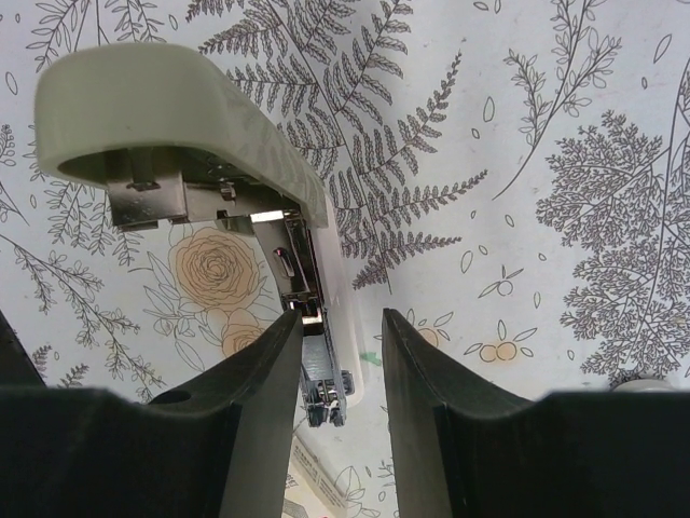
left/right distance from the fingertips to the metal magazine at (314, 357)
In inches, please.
0.4 to the left
